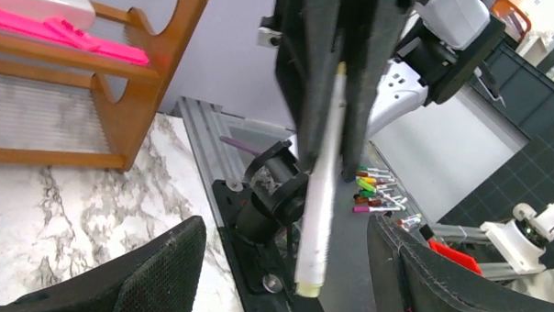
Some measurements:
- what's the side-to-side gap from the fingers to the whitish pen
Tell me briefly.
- 13 millimeters to the right to line up with the whitish pen.
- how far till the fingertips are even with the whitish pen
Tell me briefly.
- Roughly 27 millimeters ahead of the tips.
